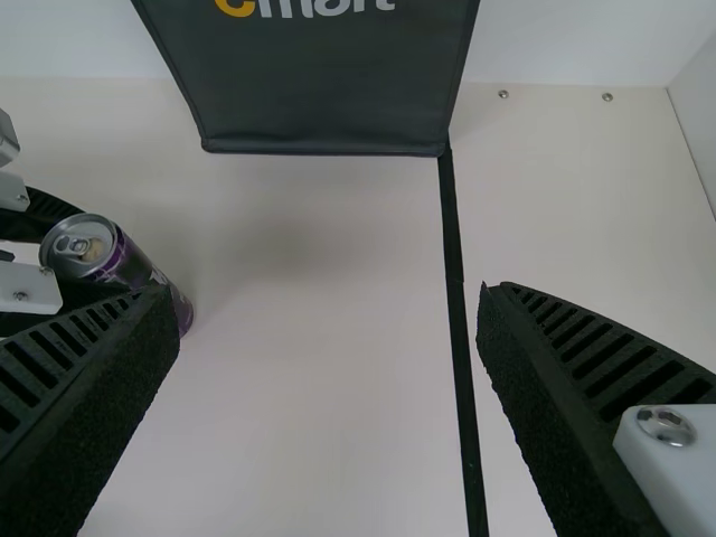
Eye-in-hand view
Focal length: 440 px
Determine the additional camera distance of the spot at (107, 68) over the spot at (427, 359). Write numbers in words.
One hundred thirty-eight millimetres

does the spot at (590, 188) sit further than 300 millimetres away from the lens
Yes

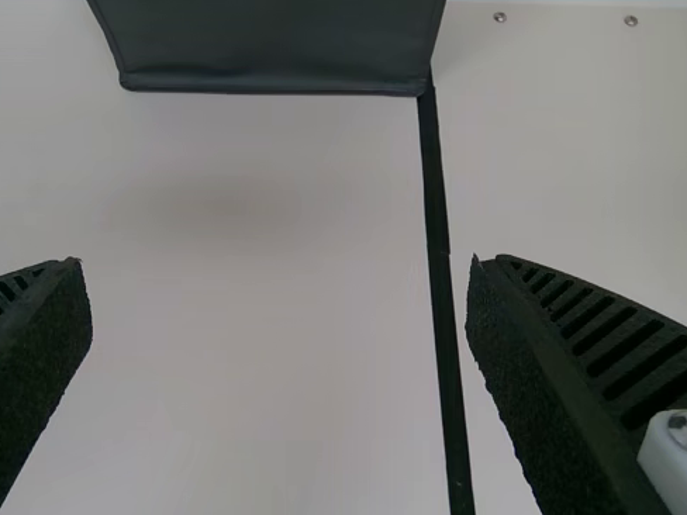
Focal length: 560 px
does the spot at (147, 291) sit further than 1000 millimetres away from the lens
No

